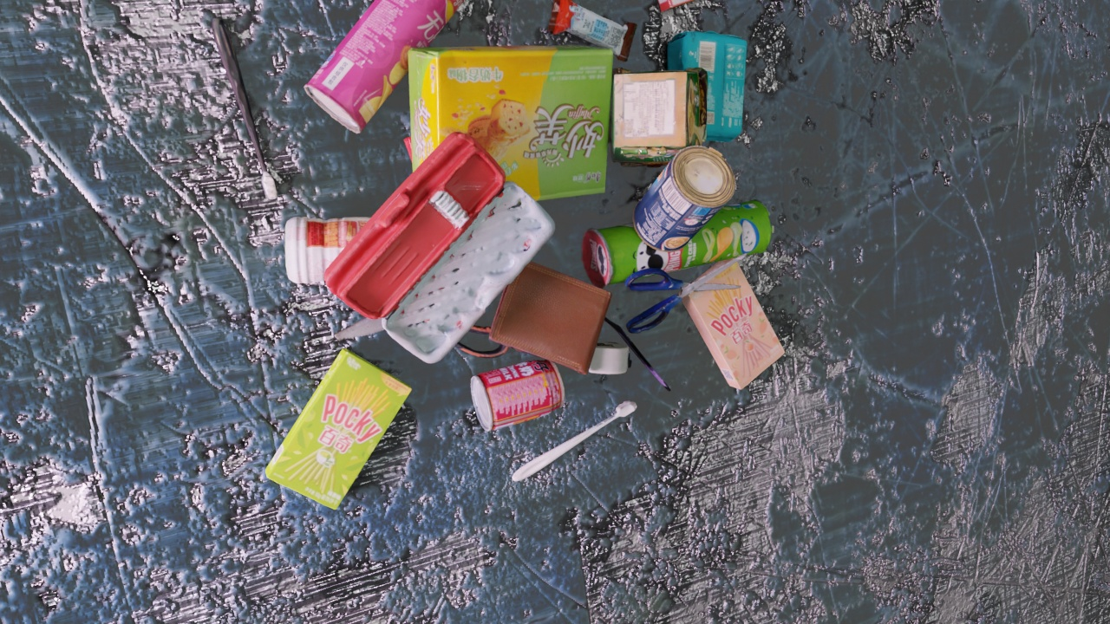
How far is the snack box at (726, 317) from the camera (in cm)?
104.1
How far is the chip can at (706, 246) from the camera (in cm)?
97.0
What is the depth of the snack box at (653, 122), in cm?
88.9
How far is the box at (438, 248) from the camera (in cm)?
79.3
